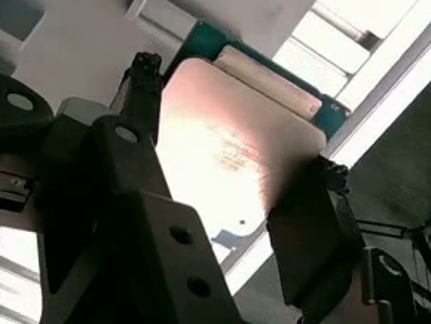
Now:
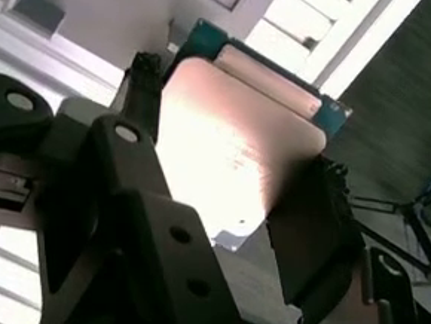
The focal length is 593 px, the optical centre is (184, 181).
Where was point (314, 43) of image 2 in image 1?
hidden
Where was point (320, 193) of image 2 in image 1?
on the gripper
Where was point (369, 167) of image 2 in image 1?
[375, 187]
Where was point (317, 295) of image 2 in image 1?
on the gripper
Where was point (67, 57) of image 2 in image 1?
hidden
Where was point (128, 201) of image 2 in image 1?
on the gripper
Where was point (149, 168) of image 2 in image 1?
on the gripper
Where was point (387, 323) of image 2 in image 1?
on the gripper
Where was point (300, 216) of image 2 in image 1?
on the gripper
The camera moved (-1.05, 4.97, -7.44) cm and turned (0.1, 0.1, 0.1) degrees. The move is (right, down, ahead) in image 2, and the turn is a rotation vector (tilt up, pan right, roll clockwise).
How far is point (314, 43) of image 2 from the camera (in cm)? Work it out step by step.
Match in image 1: hidden, so can't triangulate
Depth ≈ 39.7 cm
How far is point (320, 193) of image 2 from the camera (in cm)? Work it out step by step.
Match in image 1: it moves with the camera, so can't triangulate
Depth ≈ 14.1 cm
